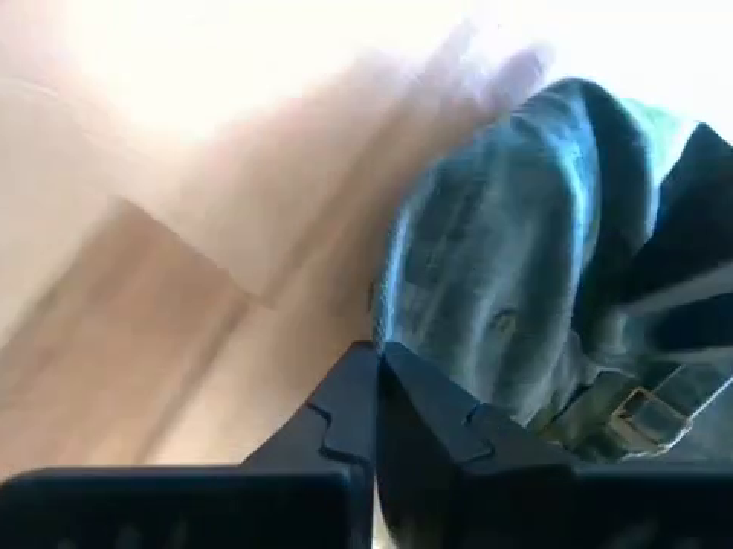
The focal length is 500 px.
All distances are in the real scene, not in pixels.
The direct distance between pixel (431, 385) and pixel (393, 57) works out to nine centimetres.
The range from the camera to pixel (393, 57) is thirteen centimetres.
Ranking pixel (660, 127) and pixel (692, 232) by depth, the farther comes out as pixel (660, 127).
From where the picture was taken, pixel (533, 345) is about thirteen centimetres away.
